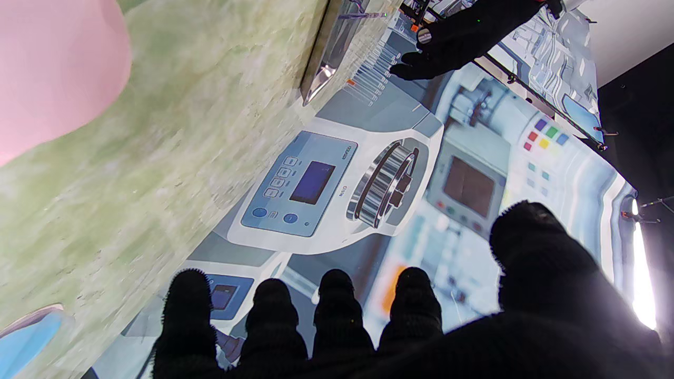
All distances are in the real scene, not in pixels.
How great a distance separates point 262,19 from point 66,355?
1.265ft

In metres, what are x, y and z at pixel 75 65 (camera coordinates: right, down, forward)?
(-0.101, -0.049, 0.110)

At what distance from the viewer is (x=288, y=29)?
0.279m

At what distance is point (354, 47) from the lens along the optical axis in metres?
0.644

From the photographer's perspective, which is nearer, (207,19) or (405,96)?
(207,19)

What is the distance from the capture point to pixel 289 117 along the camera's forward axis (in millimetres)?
517

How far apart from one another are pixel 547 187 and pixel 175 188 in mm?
1199

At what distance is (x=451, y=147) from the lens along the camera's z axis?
964 mm

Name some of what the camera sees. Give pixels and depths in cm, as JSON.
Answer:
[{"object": "blue round dish", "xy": [27, 337], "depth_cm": 20.7}, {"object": "pink paper disc", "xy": [52, 68], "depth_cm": 10.4}]

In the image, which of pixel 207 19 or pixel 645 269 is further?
pixel 645 269

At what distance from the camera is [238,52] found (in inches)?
8.94

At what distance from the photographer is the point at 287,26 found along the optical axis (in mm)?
273

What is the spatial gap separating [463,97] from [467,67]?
0.120 m

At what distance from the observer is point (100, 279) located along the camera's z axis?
0.868ft

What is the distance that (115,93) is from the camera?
132 mm

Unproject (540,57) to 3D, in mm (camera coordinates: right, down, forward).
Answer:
(1191, -773, 1652)
